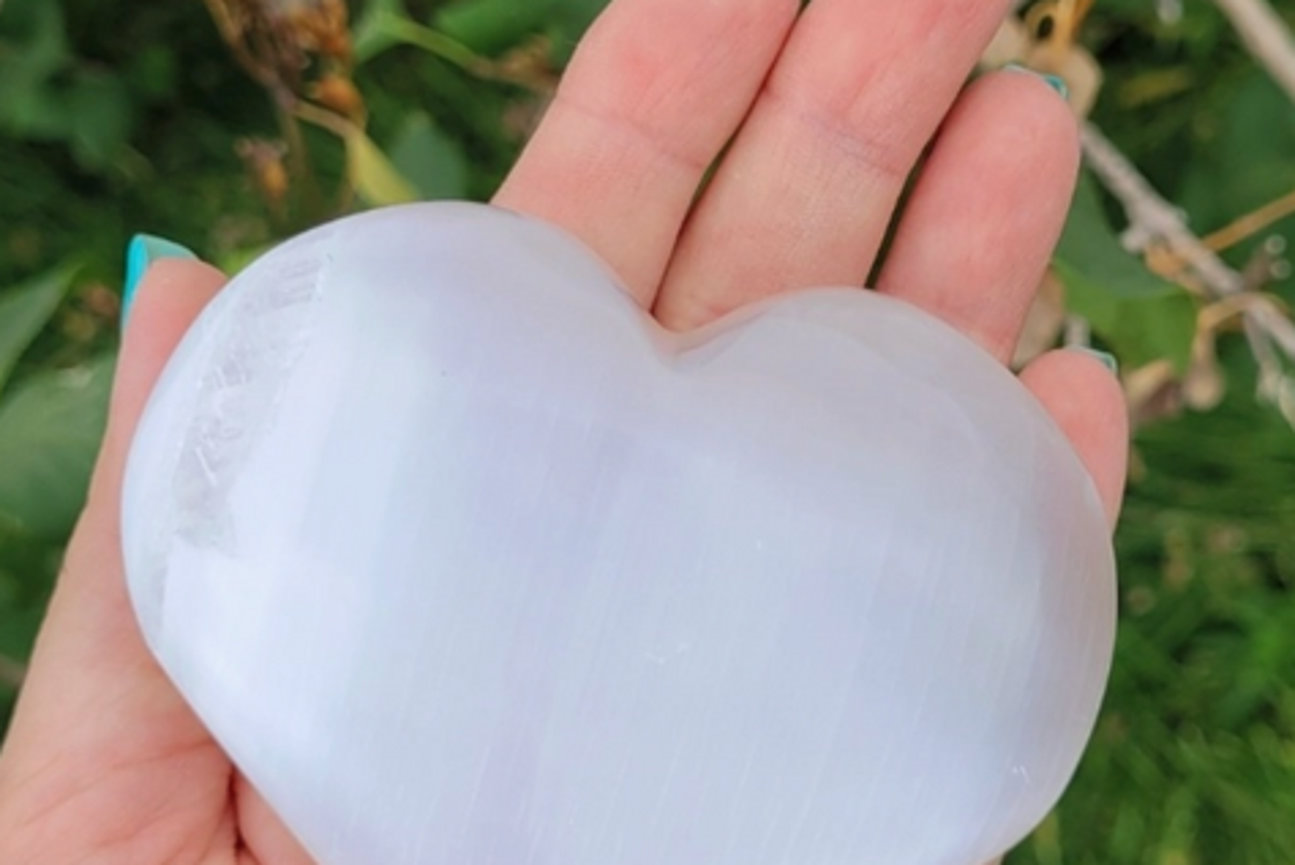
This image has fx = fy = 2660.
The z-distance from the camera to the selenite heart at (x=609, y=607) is 9 in.
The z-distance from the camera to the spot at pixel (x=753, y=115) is 11 in.
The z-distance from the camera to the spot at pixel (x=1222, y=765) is 14 in.
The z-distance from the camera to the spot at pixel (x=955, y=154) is 11 in.
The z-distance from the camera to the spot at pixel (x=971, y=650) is 10 in.
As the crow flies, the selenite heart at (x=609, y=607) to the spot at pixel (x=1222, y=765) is 6 in.
